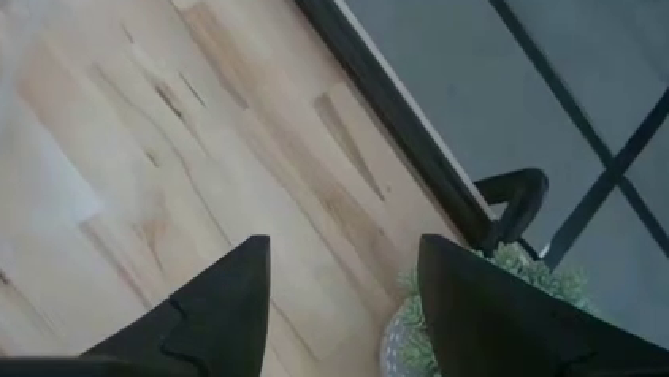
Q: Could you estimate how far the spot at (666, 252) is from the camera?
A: approx. 79.7 in
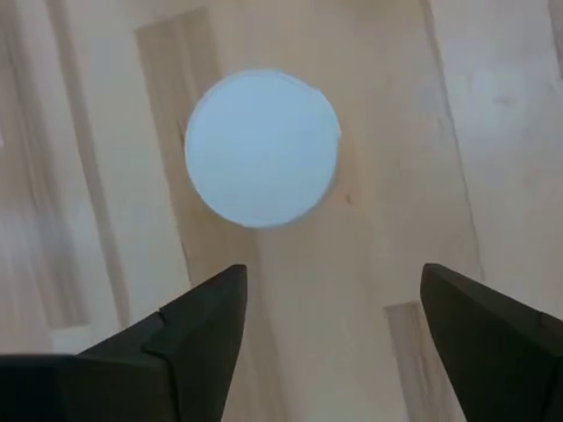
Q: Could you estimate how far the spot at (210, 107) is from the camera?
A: approx. 4.4 in
